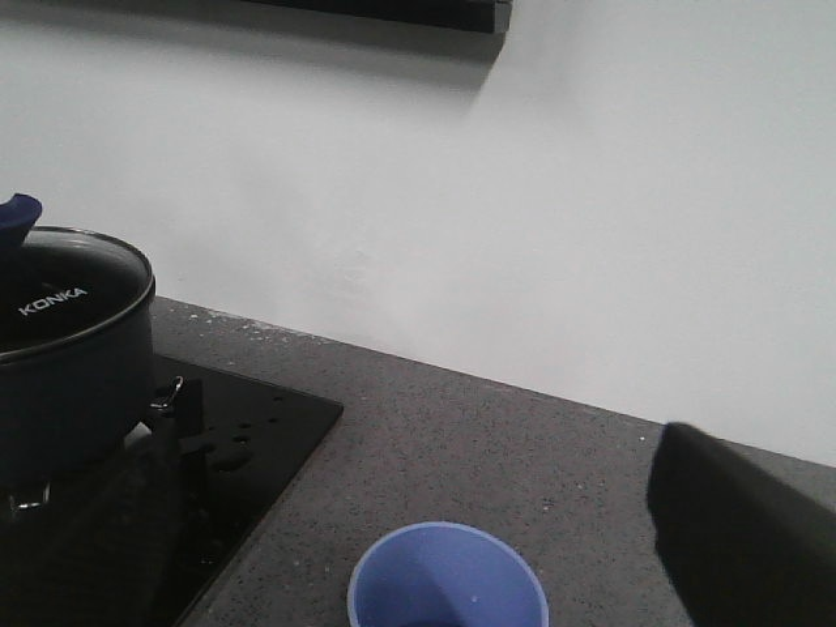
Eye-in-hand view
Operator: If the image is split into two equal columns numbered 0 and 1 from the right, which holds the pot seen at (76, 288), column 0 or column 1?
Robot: Column 1.
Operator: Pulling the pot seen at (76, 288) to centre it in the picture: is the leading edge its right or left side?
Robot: Right.
